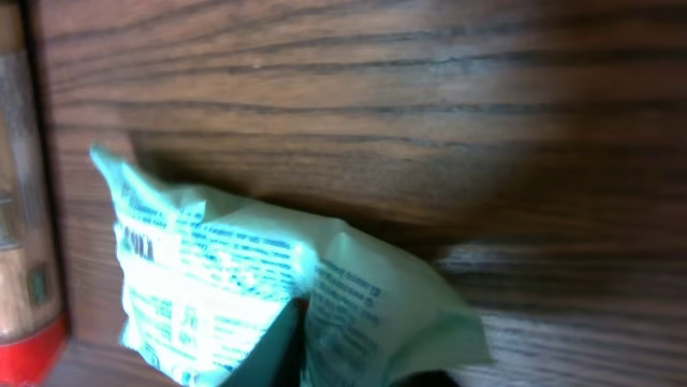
i need the depth for pixel (x=29, y=268)
(Unit: cm) Round it. Number only.
17

Distance of pixel (x=659, y=237) from the lens in cm? Round it. Number only.
7

quick q: pixel (x=337, y=192) under 20 centimeters from the cam? (yes/no)
yes

the depth at pixel (x=346, y=267) in cm? Round it. Number only.
8

